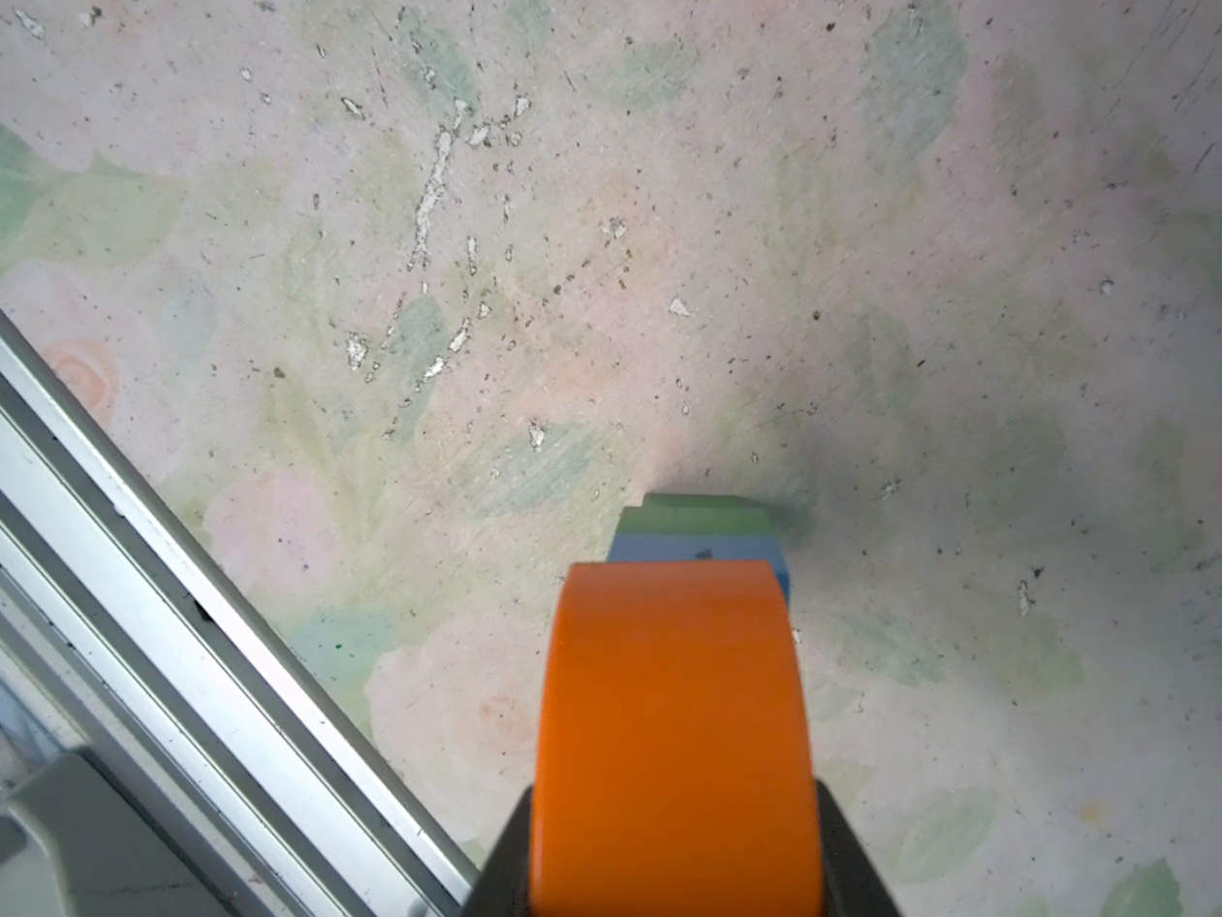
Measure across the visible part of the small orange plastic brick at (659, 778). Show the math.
Physical span: about 3.1 cm
Edges: (536, 778), (812, 778)
Apparent span = 812 - 536 = 276 px
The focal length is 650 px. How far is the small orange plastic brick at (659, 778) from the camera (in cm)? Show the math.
Distance from the camera = focal length * physical span / apparent span = 650 * 3.1 / 276 = 7.3 cm
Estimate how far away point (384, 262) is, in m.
0.217
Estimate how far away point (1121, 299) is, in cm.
21.2
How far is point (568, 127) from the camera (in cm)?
21.0
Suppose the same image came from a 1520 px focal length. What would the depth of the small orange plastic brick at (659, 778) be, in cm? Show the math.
Distance from the camera = focal length * physical span / apparent span = 1520 * 3.1 / 276 = 17.1 cm
